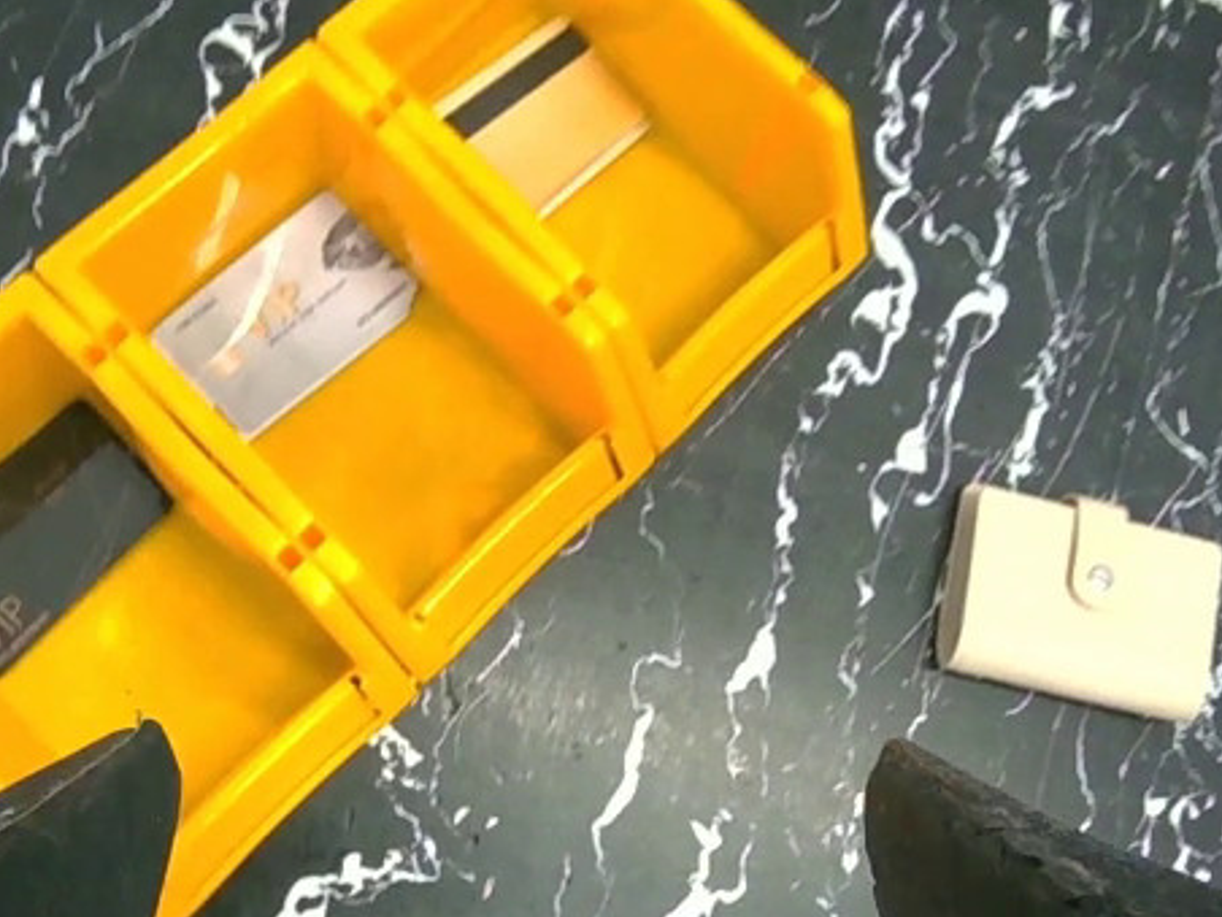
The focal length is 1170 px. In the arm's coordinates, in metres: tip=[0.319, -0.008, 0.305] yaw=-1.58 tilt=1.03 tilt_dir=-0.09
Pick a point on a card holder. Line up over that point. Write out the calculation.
Card holder: at (1080, 609)
Spot straight below the gripper: (415, 771)
Offset right in the picture ≈ 0.253 m
Offset up in the picture ≈ 0.063 m
Picture right, in the arm's axes = (cos(yaw), sin(yaw)) = (cos(-1.58), sin(-1.58)) = (-0.009, -1.000)
Picture up, in the arm's axes = (-sin(yaw), cos(yaw)) = (1.000, -0.009)
Move = offset right × picture right + offset up × picture up = 0.253 × (-0.009, -1.000) + 0.063 × (1.000, -0.009) = (0.061, -0.254) m
Goal = tip + move = (0.319, -0.008) + (0.061, -0.254) = (0.380, -0.262) m
Distance to move = √(0.061² + (-0.254)²) = 0.261 m
Already lined up (within 0.02 m)? 0.261 ≥ 0.02, so no
